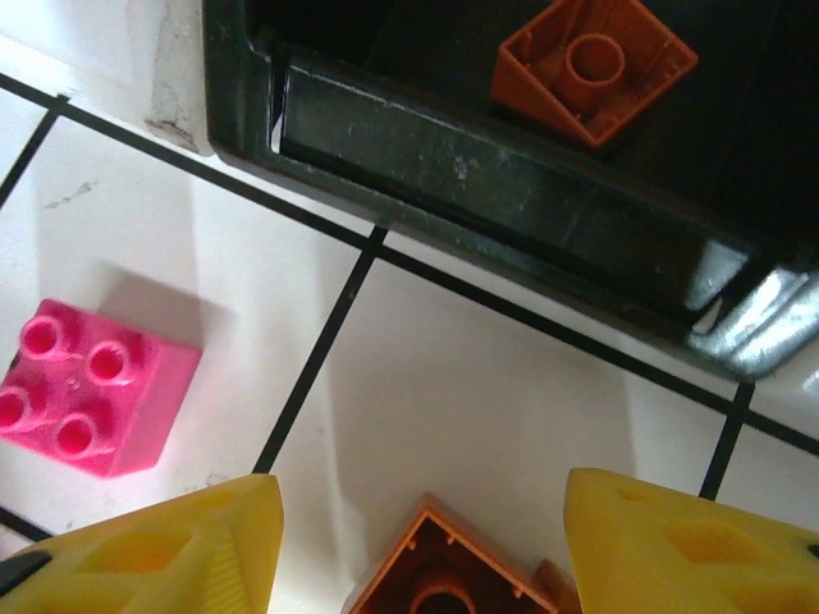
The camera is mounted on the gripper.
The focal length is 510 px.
### Distance check: which is farther from the gripper's fingertips, the black container at (678, 236) or the orange lego at (586, 64)?
orange lego

### Which direction, right or left, would a robot push the pink lego at (92, 390) to get it to the black container at (678, 236)?
right

### Which way does the pink lego at (92, 390) have to go in the picture to reach the orange lego at (586, 64)? Up or down?
up

